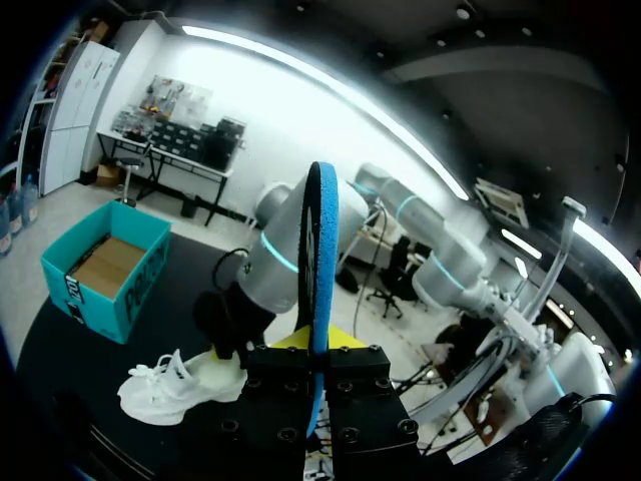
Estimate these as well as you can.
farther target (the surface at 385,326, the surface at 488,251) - The surface at 488,251.
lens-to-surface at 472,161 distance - 10.6 feet.
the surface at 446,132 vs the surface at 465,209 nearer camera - The surface at 446,132.
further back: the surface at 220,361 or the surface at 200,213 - The surface at 200,213.
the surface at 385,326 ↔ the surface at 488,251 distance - 16.6 feet.
